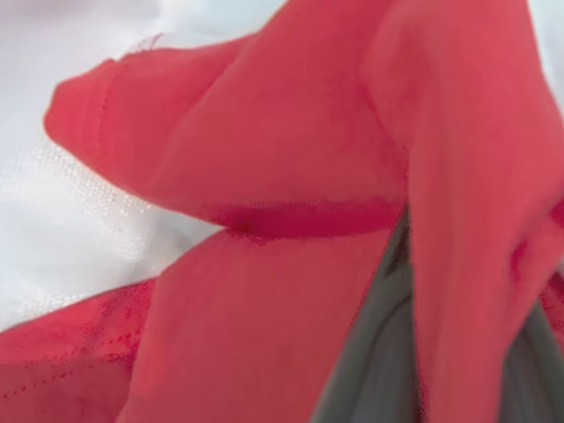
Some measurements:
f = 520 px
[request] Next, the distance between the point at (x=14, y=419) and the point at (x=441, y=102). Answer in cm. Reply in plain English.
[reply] roughly 13.9 cm
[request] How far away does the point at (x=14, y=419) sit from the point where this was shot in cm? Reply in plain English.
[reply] Somewhere near 15.5 cm.
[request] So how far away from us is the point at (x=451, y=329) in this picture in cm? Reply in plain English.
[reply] Roughly 6.4 cm from the viewpoint.
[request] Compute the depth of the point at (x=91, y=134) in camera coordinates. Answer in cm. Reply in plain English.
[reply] 15.5 cm, roughly.
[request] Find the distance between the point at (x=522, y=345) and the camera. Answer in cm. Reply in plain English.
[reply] 6.5 cm, roughly.
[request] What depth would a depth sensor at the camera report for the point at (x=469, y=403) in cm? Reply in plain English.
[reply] It's roughly 6.2 cm from the lens.
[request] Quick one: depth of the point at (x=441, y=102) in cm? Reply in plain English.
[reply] 7.2 cm, roughly.
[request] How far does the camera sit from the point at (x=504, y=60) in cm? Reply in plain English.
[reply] That's 7.2 cm.
